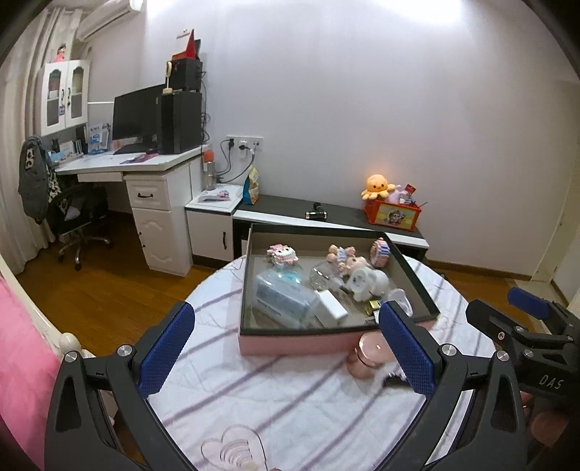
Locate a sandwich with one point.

I can't answer that: there isn't a sandwich in the photo.

depth check: the surface at <295, 161> vs the white desk at pixel <152, 163>, which is farther

the surface at <295, 161>

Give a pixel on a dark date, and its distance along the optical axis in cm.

I don't see a dark date.

